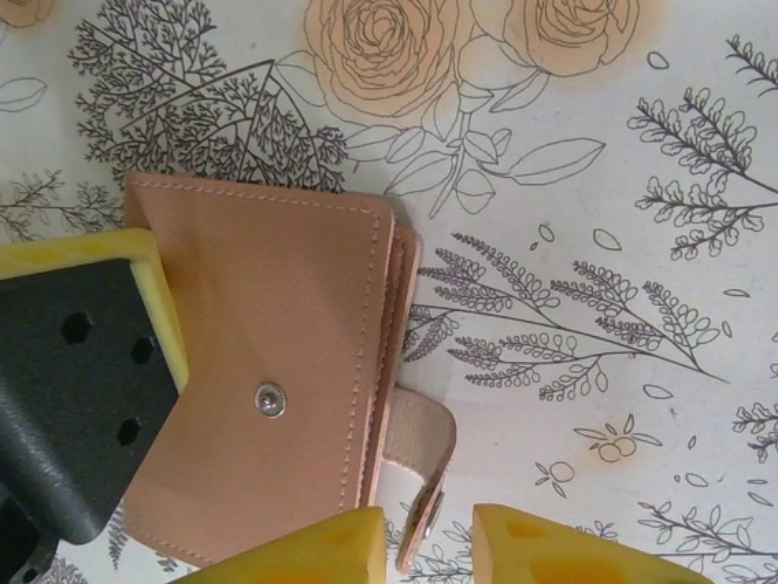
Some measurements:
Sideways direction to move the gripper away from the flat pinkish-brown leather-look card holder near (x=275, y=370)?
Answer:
right
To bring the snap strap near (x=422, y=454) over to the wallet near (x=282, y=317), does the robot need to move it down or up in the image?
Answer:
up
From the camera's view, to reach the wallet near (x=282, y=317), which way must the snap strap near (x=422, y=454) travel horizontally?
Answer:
left
